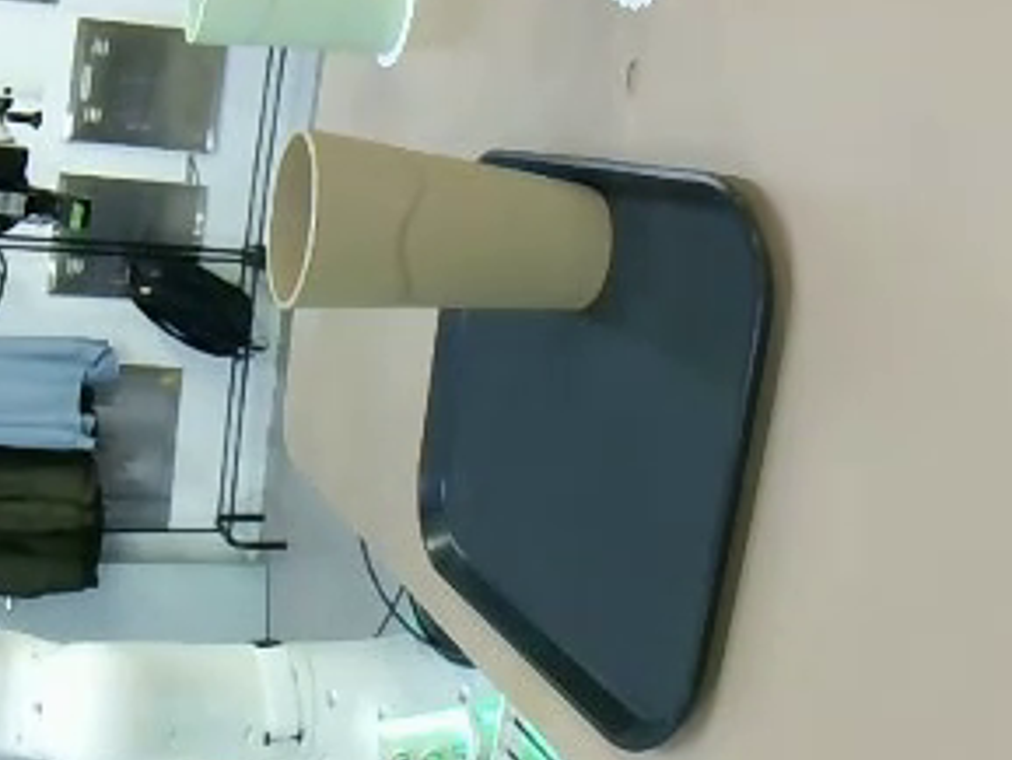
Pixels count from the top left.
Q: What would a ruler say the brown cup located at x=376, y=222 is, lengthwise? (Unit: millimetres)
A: 167
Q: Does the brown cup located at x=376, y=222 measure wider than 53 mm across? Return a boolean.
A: True
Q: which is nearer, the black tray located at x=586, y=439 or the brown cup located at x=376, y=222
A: brown cup
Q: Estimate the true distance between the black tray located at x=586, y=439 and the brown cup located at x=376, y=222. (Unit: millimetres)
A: 161
